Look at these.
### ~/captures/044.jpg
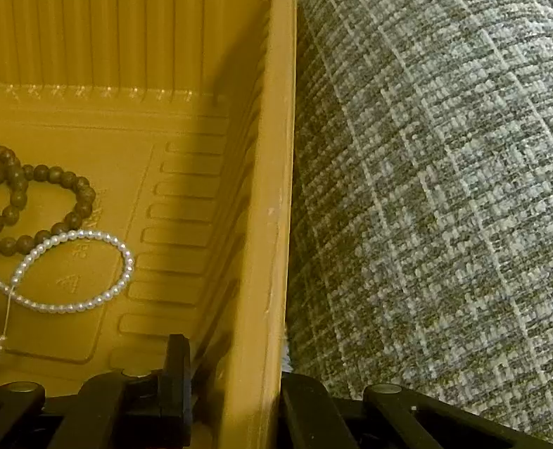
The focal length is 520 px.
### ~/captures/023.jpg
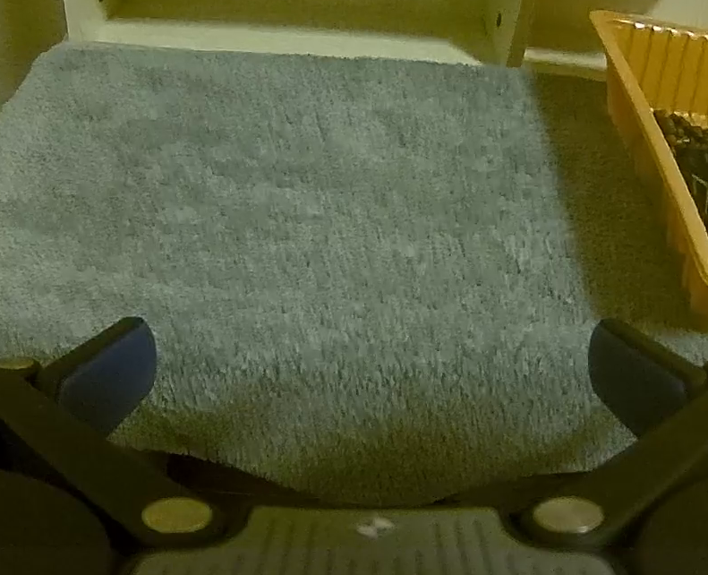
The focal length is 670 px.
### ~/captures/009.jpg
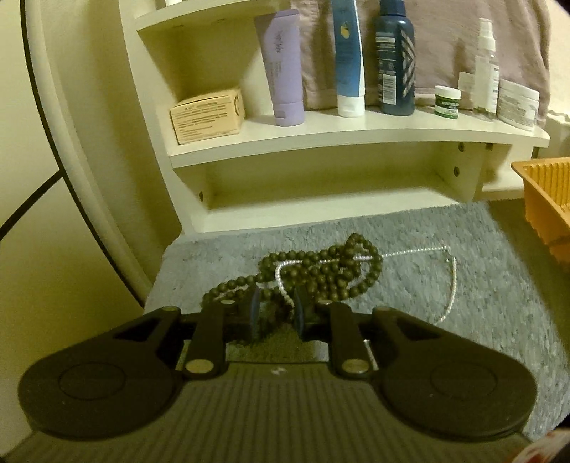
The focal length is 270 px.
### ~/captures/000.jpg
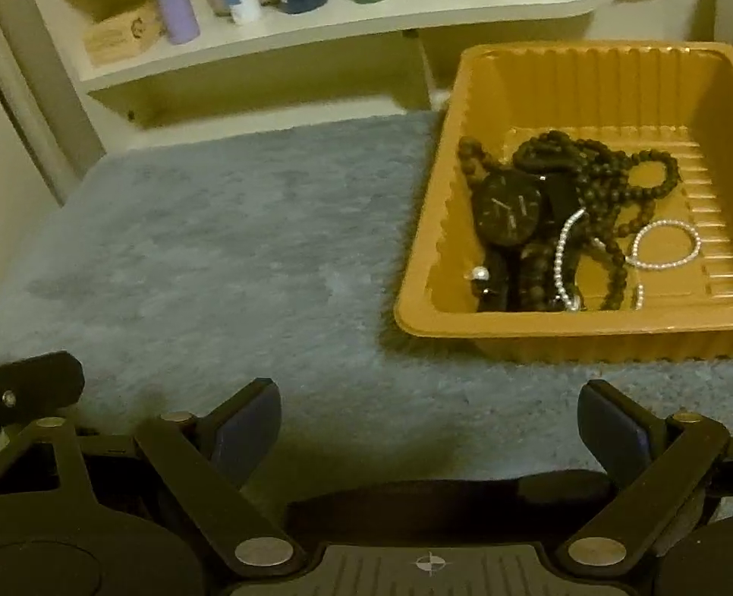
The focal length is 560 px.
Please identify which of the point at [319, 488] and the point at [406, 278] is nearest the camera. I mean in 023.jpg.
I'd say the point at [319, 488].

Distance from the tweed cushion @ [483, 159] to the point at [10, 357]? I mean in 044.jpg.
About 17.6 cm, straight-line.

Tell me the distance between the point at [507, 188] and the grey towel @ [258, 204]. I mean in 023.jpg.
They're about 14.1 cm apart.

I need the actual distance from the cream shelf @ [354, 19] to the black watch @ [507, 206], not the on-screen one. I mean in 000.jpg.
About 20.9 cm.

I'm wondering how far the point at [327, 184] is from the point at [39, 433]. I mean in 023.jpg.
Roughly 29.5 cm in a straight line.

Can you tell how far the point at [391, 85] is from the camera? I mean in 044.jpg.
18.6 cm, roughly.

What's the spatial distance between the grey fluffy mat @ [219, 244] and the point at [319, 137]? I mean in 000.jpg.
The distance is about 12.9 cm.

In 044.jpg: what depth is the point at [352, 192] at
Roughly 19.0 cm.

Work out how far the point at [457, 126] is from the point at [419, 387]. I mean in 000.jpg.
I get 15.0 cm.

